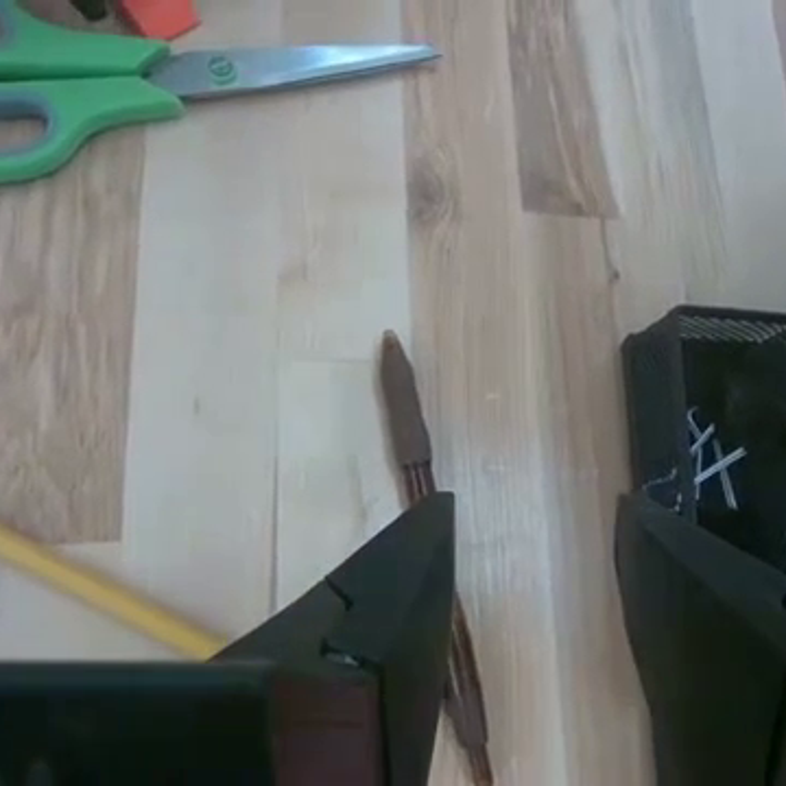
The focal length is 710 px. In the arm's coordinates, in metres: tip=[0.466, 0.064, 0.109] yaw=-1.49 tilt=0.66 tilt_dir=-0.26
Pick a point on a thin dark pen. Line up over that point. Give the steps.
Thin dark pen: at (407, 426)
Going straight down, the gripper lands at: (405, 551)
Offset right in the image ≈ -0.002 m
Offset up in the image ≈ 0.039 m
Image right, in the arm's axes = (cos(yaw), sin(yaw)) = (cos(-1.49), sin(-1.49)) = (0.081, -0.997)
Image up, in the arm's axes = (-sin(yaw), cos(yaw)) = (0.997, 0.081)
Move = offset right · image right + offset up · image up = -0.002 · (0.081, -0.997) + 0.039 · (0.997, 0.081) = (0.039, 0.005) m
New position = tip + move = (0.466, 0.064) + (0.039, 0.005) = (0.505, 0.069) m
Distance to move = √(0.039² + 0.005²) = 0.039 m
Lined up to begin with (within 0.02 m)? 0.039 ≥ 0.02, so no
